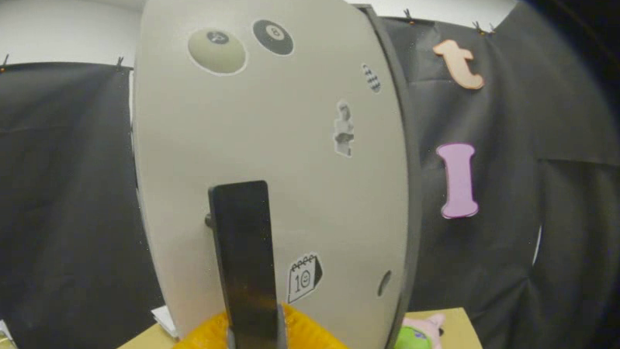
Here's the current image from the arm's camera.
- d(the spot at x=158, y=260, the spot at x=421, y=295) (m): 1.092
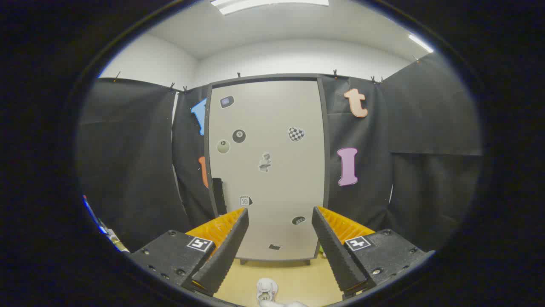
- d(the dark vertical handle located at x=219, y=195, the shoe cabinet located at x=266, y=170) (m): 0.185
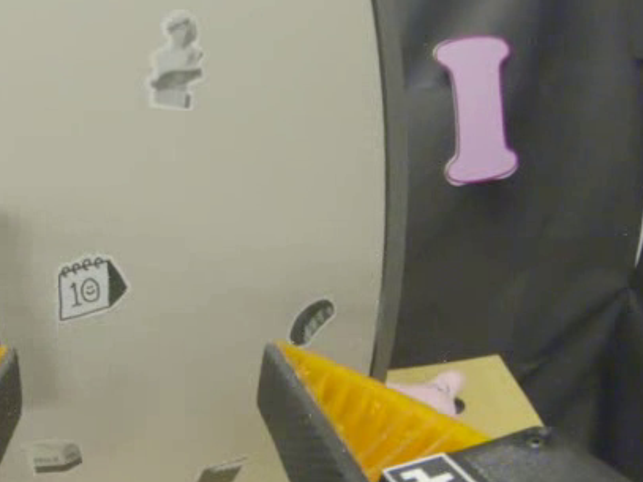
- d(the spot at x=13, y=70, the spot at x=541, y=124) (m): 1.010
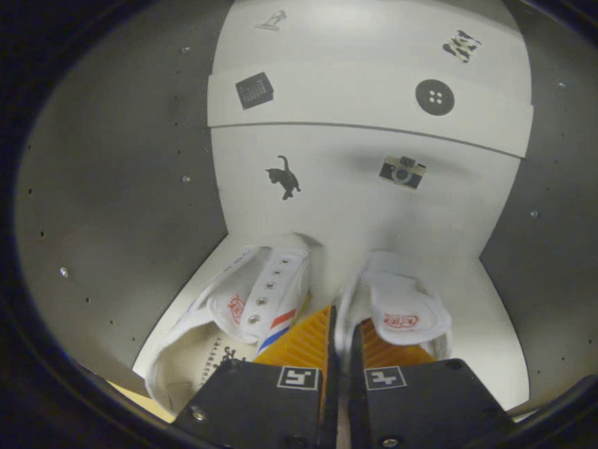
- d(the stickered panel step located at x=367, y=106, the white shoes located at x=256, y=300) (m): 0.205
